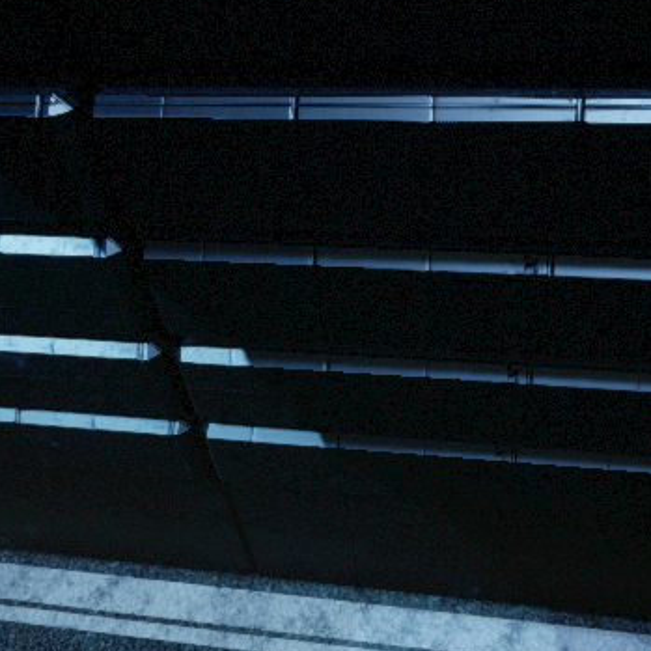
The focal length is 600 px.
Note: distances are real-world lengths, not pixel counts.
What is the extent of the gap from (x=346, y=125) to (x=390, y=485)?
328cm

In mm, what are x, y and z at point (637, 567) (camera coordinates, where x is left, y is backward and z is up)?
(-3241, -5808, -2524)

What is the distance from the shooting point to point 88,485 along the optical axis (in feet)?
21.9

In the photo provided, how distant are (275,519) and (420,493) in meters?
1.91

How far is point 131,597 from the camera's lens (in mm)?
7442

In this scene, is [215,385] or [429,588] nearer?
[215,385]

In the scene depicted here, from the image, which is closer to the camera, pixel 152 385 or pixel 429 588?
pixel 152 385

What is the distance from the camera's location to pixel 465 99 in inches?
124

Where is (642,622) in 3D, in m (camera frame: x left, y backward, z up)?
(-3.69, -6.46, -3.45)

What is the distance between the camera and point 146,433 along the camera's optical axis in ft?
18.0

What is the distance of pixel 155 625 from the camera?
7.13 meters

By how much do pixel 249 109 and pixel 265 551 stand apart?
523cm

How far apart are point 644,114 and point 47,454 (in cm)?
576

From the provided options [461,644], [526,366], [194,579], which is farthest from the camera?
[194,579]

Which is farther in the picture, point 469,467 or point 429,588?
point 429,588

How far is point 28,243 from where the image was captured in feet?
14.3

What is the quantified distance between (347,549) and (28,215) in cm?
462

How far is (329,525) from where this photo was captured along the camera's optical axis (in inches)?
249

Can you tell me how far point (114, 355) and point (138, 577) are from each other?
4.12 meters

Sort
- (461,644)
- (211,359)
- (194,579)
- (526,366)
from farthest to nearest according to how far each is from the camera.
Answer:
1. (194,579)
2. (461,644)
3. (211,359)
4. (526,366)

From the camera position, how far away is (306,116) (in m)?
3.32

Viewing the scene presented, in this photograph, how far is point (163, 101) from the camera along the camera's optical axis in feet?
11.5

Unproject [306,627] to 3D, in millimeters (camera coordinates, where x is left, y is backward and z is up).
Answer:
(202, -6887, -3584)
